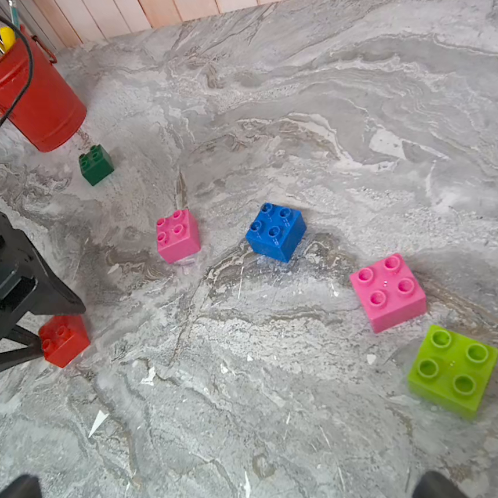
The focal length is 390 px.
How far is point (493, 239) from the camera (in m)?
0.24
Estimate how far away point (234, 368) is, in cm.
26.8
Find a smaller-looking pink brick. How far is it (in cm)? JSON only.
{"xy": [390, 292], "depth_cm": 22.6}
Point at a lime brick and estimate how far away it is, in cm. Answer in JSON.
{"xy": [452, 370], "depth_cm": 19.4}
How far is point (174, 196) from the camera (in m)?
0.39
